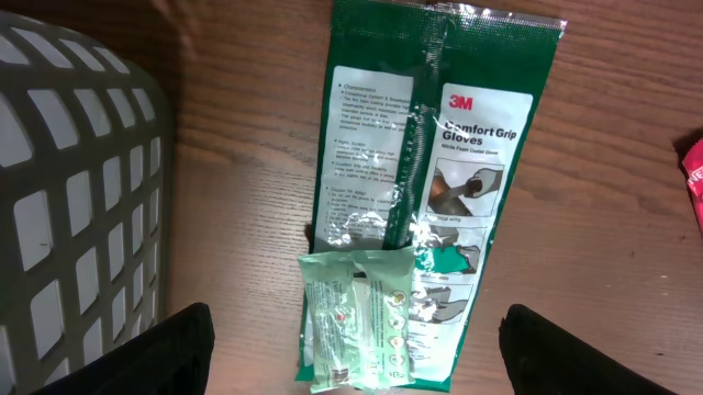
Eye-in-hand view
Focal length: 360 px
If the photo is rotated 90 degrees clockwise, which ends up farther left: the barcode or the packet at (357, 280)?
the barcode
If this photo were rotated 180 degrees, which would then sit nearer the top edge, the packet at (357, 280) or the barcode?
the barcode
